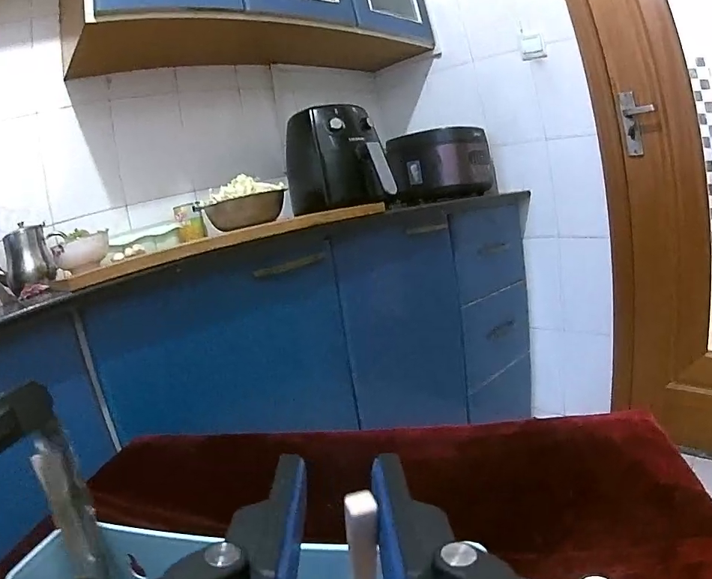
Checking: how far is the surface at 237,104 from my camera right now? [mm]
Maybe 1254 mm.

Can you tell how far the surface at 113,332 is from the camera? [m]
About 0.585 m from the camera.

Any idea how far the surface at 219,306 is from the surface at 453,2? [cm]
That's roughly 127.9 cm.

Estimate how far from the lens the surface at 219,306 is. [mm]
It's roughly 701 mm from the lens.

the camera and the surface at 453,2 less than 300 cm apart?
yes

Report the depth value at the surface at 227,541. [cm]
Approximately 7.7 cm.

